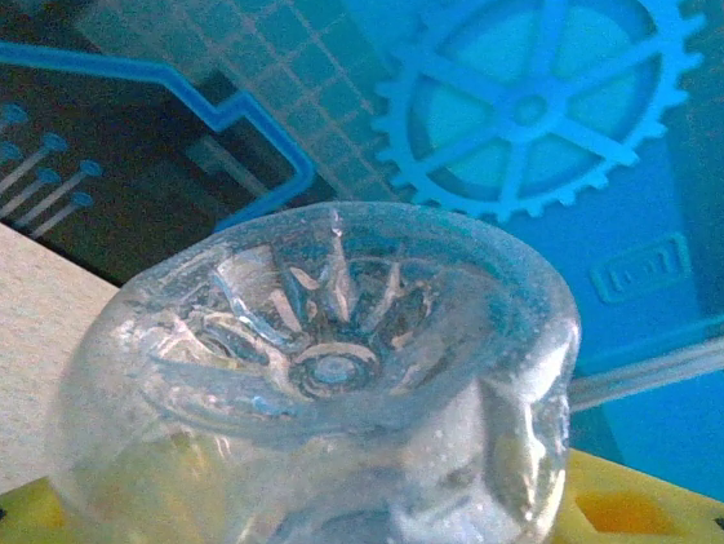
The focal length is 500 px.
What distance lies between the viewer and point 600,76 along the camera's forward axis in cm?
44.3

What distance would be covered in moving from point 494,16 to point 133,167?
343 millimetres

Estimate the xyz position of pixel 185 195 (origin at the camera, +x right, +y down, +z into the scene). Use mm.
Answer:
(-178, -77, 502)

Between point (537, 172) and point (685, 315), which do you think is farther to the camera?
point (685, 315)

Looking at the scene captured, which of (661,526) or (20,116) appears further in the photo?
(20,116)

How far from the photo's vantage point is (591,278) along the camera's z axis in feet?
2.22

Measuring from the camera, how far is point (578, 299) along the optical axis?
2.337 feet

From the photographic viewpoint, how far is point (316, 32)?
38.9 centimetres

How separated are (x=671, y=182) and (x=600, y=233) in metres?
0.09

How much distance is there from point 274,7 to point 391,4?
0.09 m

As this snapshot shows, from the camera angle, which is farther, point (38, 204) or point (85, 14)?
point (38, 204)

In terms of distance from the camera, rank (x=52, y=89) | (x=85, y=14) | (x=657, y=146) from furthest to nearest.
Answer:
1. (x=657, y=146)
2. (x=52, y=89)
3. (x=85, y=14)

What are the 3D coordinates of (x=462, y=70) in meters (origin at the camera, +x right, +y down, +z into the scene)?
(0.085, -0.170, 0.426)

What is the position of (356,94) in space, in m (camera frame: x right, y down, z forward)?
(-0.005, -0.153, 0.435)

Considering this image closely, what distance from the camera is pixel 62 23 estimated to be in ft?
1.19

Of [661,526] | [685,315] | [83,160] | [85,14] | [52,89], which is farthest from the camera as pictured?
[685,315]

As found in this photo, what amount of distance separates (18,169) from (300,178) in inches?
10.33

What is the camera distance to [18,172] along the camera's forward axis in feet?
1.50

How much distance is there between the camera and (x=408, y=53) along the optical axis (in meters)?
0.41

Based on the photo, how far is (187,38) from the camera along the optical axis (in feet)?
1.25

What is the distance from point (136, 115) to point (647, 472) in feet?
2.97

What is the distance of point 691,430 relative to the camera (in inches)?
32.33

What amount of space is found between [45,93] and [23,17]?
0.06 metres
